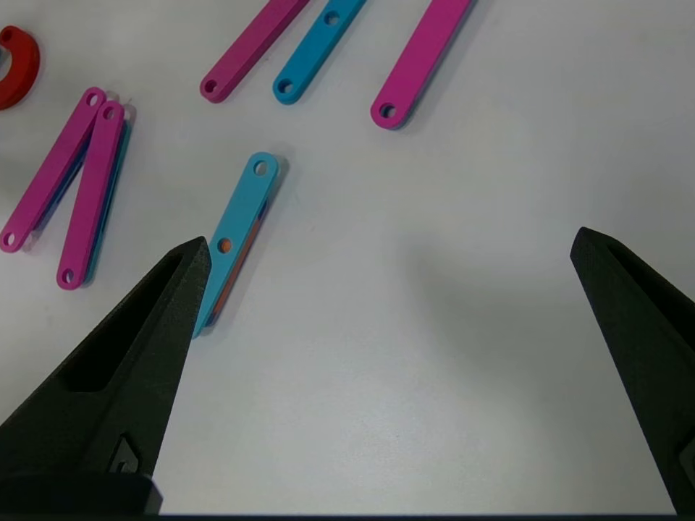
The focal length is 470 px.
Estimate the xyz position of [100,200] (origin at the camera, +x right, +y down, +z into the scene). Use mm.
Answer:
(-162, -39, 310)

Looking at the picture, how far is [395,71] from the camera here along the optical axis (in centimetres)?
26.4

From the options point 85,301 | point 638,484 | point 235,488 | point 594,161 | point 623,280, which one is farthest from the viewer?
point 85,301

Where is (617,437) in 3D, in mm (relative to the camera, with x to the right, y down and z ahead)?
(124, 81, 212)

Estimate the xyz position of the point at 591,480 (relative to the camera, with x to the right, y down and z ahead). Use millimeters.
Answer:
(112, 101, 211)

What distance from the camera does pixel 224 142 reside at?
0.302 m

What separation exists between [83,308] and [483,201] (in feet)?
0.857

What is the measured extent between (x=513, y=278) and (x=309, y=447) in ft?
0.458

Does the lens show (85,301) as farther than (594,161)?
Yes

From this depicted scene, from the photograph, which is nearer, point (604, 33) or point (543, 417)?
point (543, 417)

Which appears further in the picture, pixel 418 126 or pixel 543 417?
pixel 418 126

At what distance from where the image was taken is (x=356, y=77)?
0.285 metres

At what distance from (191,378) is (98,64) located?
0.240 meters

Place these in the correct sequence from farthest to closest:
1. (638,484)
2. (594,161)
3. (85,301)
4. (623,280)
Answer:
1. (85,301)
2. (594,161)
3. (638,484)
4. (623,280)

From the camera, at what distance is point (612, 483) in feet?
0.686

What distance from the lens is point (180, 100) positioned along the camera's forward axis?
0.319 metres

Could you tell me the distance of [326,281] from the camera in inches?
10.48

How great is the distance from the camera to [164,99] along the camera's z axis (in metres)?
0.323

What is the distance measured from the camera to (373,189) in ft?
0.881

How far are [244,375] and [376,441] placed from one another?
8.4cm

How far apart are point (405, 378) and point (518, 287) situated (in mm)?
74

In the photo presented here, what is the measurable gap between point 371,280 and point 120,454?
0.190m

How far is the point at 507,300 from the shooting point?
237 mm
